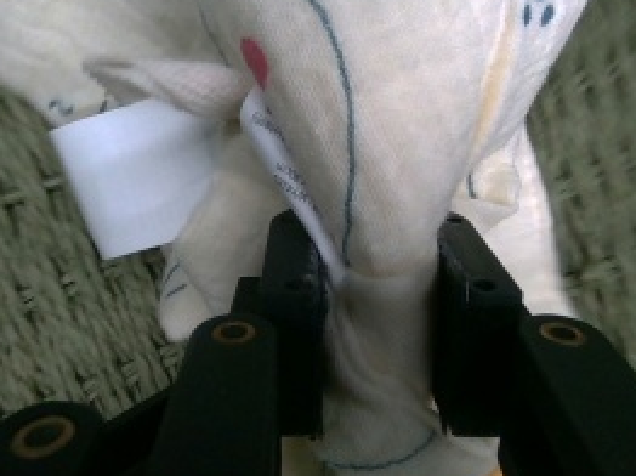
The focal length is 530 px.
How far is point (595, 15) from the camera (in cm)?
14.1
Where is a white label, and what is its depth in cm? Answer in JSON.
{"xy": [137, 151], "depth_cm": 9.3}
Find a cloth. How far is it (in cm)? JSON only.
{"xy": [394, 35], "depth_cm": 7.0}
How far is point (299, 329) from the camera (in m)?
0.075
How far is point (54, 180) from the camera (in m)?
0.129
